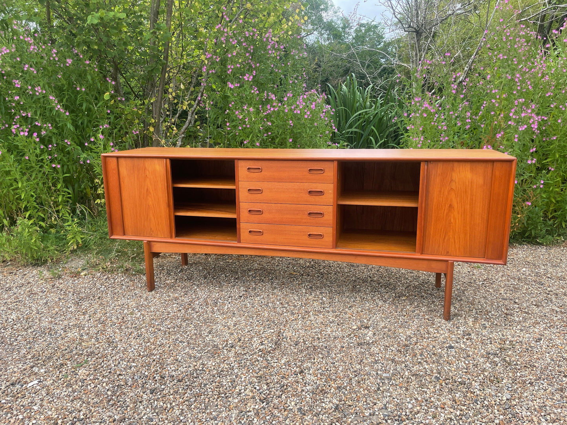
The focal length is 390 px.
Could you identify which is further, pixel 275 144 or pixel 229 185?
pixel 275 144

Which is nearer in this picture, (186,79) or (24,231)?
(24,231)

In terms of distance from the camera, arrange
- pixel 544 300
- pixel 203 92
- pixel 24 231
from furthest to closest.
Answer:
pixel 203 92 → pixel 24 231 → pixel 544 300

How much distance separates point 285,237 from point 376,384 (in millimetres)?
1047

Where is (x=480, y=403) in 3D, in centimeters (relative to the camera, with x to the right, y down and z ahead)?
(82, 79, 163)

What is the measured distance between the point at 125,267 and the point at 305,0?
1111 cm

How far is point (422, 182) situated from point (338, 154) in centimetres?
51

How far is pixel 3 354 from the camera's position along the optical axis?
2041 millimetres

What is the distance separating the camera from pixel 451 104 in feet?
12.0

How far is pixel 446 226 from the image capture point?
7.29 feet

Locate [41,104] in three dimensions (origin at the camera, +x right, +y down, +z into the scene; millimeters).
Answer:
(-2110, -942, 3424)

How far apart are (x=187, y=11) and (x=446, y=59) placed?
8.05ft

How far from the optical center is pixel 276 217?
2504 millimetres

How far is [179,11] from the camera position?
3867mm

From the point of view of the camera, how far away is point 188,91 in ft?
14.1

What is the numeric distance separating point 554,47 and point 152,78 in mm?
4279

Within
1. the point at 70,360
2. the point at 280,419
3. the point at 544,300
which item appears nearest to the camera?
the point at 280,419

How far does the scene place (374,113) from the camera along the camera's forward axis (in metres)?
4.67

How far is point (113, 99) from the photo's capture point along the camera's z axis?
12.3ft

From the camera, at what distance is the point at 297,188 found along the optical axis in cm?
242

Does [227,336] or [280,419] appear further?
[227,336]

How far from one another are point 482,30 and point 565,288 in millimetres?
4508

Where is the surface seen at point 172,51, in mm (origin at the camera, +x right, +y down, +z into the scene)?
(-1139, -1651, 4016)
